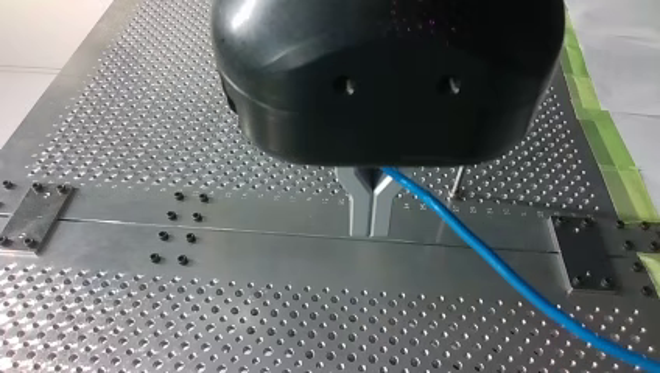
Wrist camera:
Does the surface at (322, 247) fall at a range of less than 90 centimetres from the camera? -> Yep.
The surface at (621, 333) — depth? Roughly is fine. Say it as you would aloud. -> Forty-seven centimetres.
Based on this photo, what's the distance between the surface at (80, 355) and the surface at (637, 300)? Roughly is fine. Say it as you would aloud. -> Fifty-six centimetres.
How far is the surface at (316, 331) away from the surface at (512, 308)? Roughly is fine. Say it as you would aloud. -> Twenty centimetres.
